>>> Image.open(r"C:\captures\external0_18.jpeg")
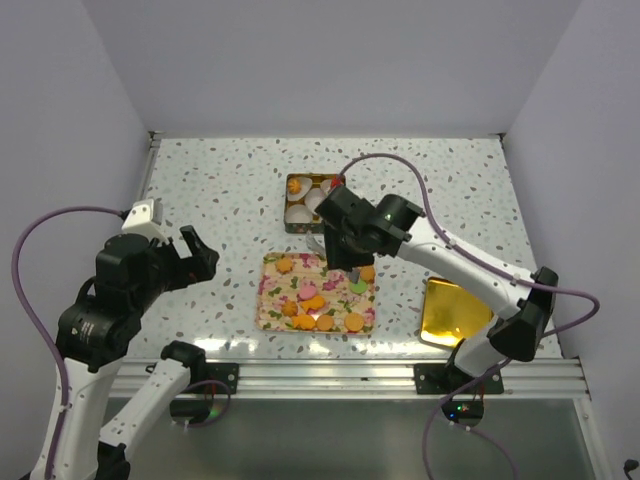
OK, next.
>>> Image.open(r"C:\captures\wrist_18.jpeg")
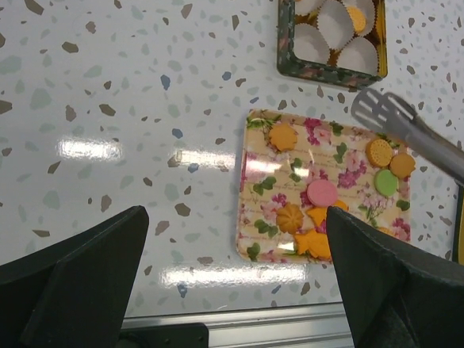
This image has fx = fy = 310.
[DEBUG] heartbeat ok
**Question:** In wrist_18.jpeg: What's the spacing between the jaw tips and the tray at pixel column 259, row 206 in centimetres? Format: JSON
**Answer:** {"answer_cm": 29.2}

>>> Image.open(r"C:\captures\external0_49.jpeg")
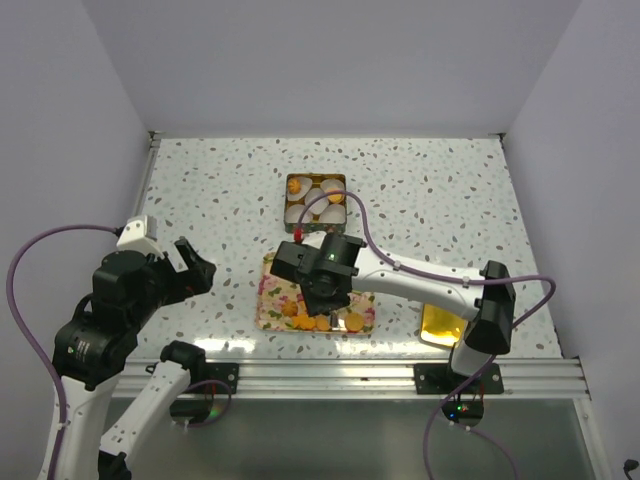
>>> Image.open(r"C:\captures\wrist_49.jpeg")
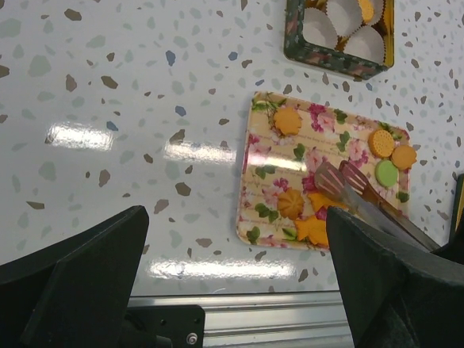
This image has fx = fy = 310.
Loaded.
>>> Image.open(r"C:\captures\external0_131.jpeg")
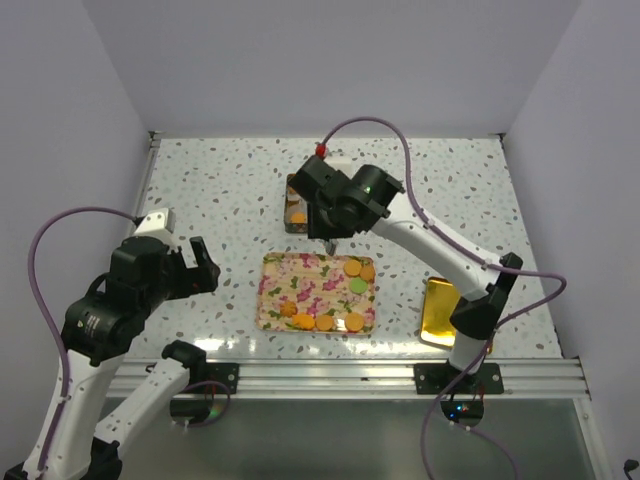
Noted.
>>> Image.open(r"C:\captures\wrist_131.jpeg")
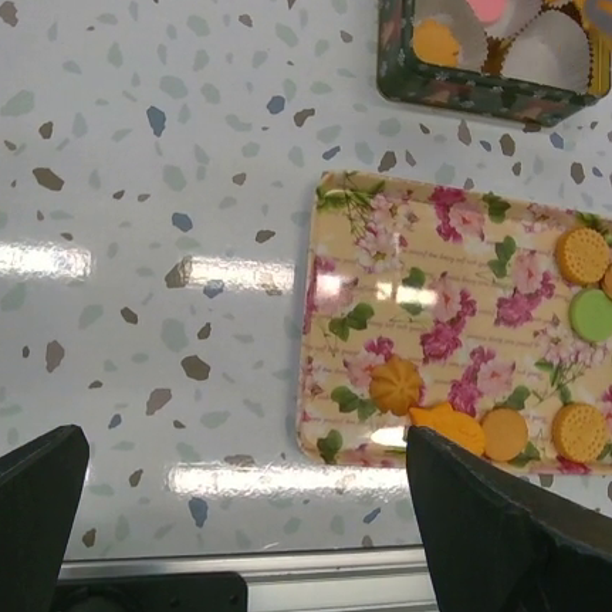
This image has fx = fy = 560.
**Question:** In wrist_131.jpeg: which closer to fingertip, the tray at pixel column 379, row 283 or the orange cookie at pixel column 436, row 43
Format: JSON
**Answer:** {"answer": "tray"}

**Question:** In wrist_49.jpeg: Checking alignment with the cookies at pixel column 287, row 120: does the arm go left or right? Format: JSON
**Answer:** {"answer": "right"}

